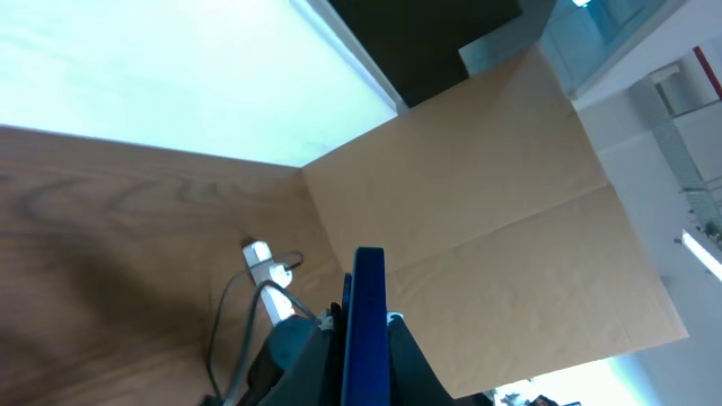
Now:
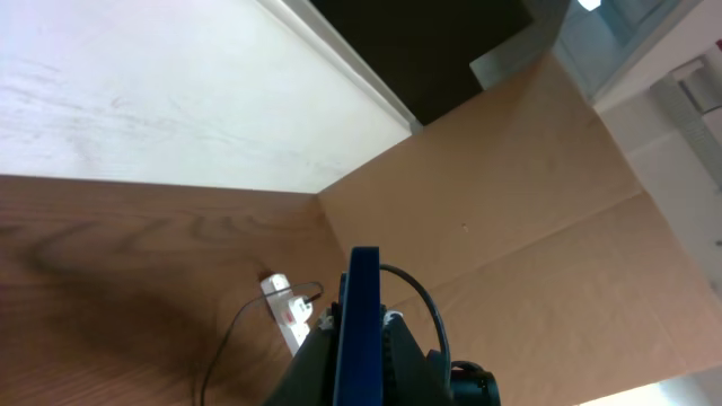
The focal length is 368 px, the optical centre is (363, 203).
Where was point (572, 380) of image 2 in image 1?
[529, 355]
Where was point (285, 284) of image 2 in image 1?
[267, 252]
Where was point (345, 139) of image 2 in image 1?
[333, 115]
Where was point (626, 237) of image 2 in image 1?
[590, 226]
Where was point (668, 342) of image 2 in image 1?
[616, 323]
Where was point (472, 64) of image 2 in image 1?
[460, 51]
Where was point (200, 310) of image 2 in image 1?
[184, 271]
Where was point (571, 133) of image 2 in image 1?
[548, 125]
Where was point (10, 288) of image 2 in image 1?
[3, 236]
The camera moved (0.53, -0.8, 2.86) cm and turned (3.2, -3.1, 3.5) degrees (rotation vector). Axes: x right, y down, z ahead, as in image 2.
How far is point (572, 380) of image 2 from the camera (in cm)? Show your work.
Match in image 1: (529, 355)
Lens distortion: small
Without the rotation = (529, 355) rotated by (-3.2, 3.1, -3.5) degrees = (568, 373)
Parallax in y = 373 − 380 = -7 px, too small to triangulate
Depth by eye ≈ 87.4 cm
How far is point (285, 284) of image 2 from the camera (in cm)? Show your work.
Match in image 1: (267, 252)
Lens distortion: small
Without the rotation = (267, 252) rotated by (-3.2, 3.1, -3.5) degrees = (291, 278)
Parallax in x = 291 − 285 = 6 px, too small to triangulate
Depth by eye ≈ 73.7 cm
